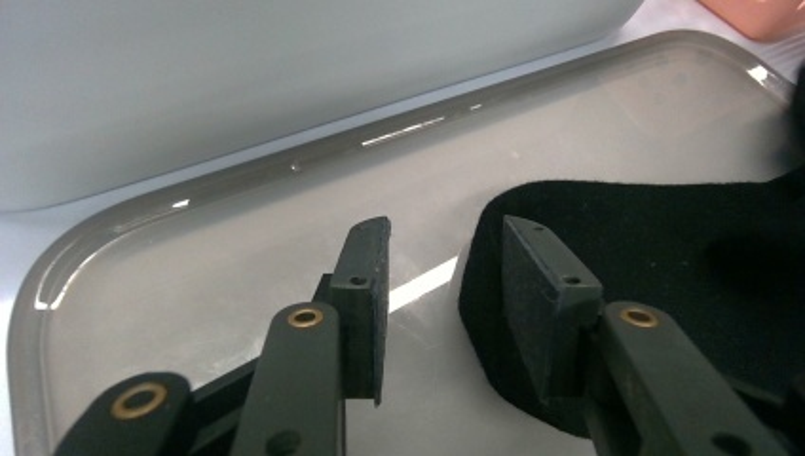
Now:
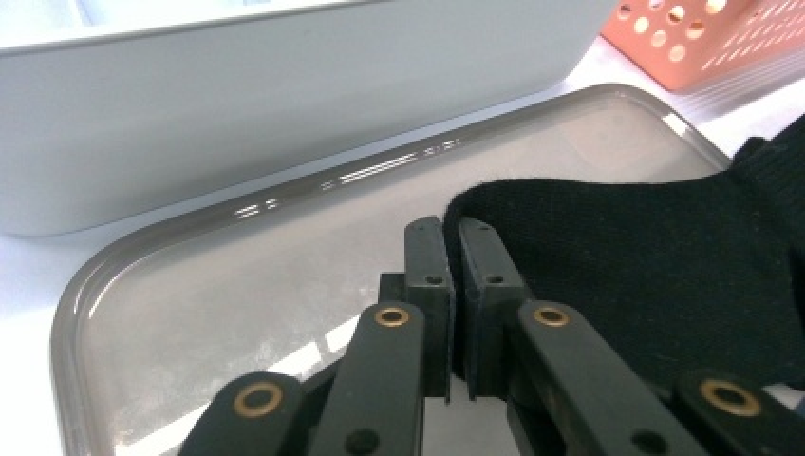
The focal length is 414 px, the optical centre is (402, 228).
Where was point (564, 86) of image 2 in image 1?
[620, 35]
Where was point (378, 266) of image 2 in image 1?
[397, 248]
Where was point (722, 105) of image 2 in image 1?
out of view
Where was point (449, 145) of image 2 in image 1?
[476, 109]
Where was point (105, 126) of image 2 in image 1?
[49, 71]
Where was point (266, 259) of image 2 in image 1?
[264, 239]
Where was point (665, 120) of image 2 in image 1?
[750, 73]
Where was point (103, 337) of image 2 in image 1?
[71, 330]
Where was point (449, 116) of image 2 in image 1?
[482, 72]
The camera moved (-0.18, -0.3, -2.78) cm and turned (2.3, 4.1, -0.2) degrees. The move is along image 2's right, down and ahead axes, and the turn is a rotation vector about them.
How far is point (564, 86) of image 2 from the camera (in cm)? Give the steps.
Match in image 1: (620, 35)
Lens distortion: small
With the camera's turn undone = (620, 35) rotated by (-2.3, -4.1, 0.2) degrees = (581, 62)
Parallax in y = 62 - 86 = -24 px
Pixels from centre = 62 - 228 = -166 px
Depth = (focal length * move down - pixels from centre * move ahead) / parallax = (414 * (-0.3) - (-166) * (-2.78)) / (-24) = (-124.2 - 461.48) / (-24) = -585.68 / (-24) = 24.4 cm
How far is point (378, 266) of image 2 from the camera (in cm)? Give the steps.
Match in image 1: (397, 248)
Lens distortion: small
With the camera's turn undone = (397, 248) rotated by (-2.3, -4.1, 0.2) degrees = (367, 265)
Parallax in x = 367 - 378 = -11 px
Pixels from centre = 367 - 402 = -35 px
Depth = (focal length * move right - pixels from centre * move ahead) / parallax = (414 * (-0.18) - (-35) * (-2.78)) / (-11) = (-74.52 - 97.3) / (-11) = -171.82 / (-11) = 15.6 cm
